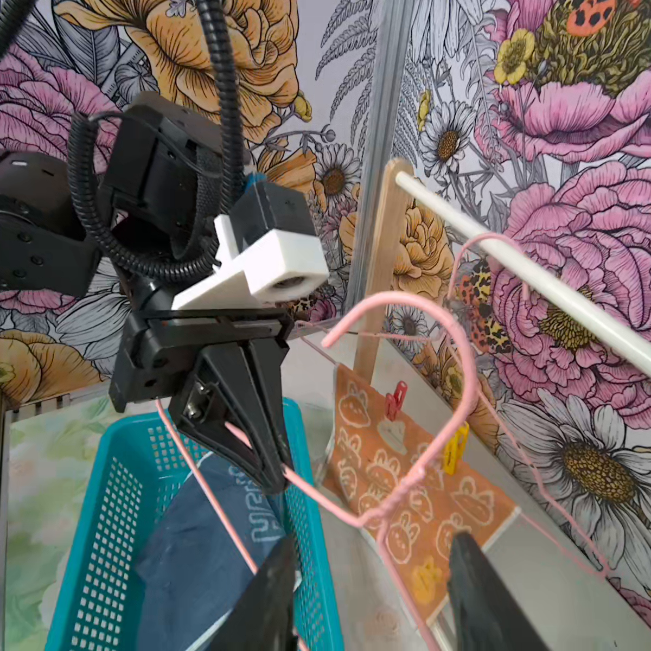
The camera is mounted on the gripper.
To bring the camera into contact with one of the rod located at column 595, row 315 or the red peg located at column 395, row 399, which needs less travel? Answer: the rod
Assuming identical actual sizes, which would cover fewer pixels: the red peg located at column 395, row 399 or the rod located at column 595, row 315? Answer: the red peg
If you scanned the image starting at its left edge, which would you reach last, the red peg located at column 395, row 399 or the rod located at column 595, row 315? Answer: the rod
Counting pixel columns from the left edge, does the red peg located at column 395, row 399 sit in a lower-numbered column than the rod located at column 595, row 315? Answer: yes
